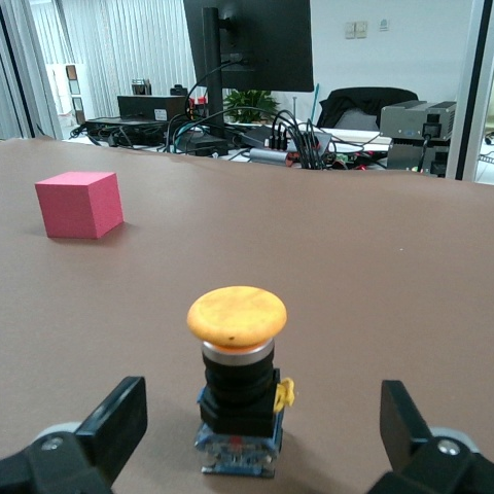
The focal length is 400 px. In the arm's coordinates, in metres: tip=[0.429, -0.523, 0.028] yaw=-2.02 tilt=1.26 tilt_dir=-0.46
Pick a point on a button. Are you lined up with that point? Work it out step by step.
Button: pixel (237, 381)
Where the gripper would land, going straight down: (264, 402)
Gap right in the image ≈ -0.009 m
Gap up in the image ≈ -0.009 m (as if seen from straight overhead; perspective puts the point's pixel above the landing spot)
Image right, in the arm's axes = (cos(yaw), sin(yaw)) = (cos(-2.02), sin(-2.02)) = (-0.434, -0.901)
Image up, in the arm's axes = (-sin(yaw), cos(yaw)) = (0.901, -0.434)
Move = gap right * image right + gap up * image up = -0.009 * (-0.434, -0.901) + (-0.009) * (0.901, -0.434) = (-0.004, 0.012) m
New position = tip + move = (0.429, -0.523) + (-0.004, 0.012) = (0.425, -0.511) m
Length of the move = sqrt((-0.004)^2 + 0.012^2) = 0.013 m
Lined up (within 0.02 m)? 0.013 < 0.02, so yes
